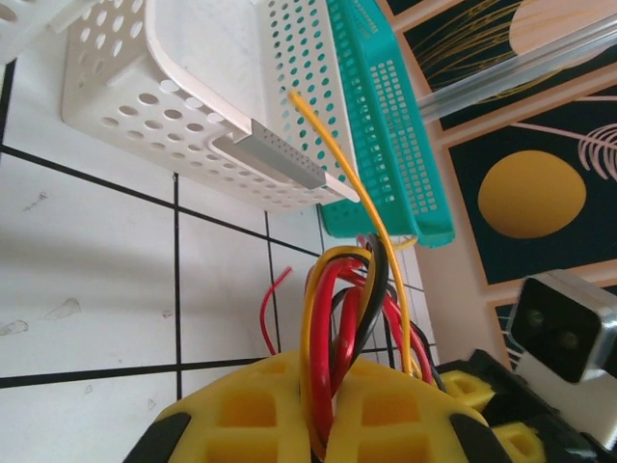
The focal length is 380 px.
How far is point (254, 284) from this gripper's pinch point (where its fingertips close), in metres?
0.21

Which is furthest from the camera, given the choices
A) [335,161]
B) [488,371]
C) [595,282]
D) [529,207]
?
[529,207]

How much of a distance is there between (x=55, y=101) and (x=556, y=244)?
78.0 cm

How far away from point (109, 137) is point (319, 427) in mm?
204

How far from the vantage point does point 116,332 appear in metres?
0.19

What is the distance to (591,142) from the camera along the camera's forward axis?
0.70 meters

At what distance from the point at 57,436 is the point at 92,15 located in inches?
7.78

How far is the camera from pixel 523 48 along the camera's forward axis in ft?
2.43

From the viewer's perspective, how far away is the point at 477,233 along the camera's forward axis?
30.26 inches

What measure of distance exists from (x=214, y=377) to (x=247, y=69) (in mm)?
286

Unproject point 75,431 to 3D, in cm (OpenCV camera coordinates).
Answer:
(-10.0, 8.6, 16.4)

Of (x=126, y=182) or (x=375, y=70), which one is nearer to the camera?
(x=126, y=182)

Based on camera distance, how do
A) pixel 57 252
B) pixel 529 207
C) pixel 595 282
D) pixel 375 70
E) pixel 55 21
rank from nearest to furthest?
1. pixel 55 21
2. pixel 57 252
3. pixel 375 70
4. pixel 595 282
5. pixel 529 207

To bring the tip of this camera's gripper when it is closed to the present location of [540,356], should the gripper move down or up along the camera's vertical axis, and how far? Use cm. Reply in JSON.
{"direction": "down", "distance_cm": 3.0}

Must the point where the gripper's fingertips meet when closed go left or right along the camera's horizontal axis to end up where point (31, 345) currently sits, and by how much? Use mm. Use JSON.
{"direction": "left", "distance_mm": 117}

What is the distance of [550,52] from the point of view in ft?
2.44

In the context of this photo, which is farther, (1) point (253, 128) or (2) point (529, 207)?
(2) point (529, 207)

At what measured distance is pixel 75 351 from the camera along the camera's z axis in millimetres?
173

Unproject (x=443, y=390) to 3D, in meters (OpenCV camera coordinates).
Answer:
(0.070, 0.080, 0.193)

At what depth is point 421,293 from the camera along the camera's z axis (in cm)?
72.6

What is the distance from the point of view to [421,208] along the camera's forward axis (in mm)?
585

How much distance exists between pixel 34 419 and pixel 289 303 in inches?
8.01

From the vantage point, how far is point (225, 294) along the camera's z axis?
0.876 ft

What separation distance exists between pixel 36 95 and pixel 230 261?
15.2 centimetres

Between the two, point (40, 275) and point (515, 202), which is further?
point (515, 202)

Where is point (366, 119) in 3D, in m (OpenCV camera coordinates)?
(0.060, -0.115, 0.382)

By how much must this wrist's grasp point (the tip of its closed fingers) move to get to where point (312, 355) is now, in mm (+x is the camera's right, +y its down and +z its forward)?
(0, -12, -25)
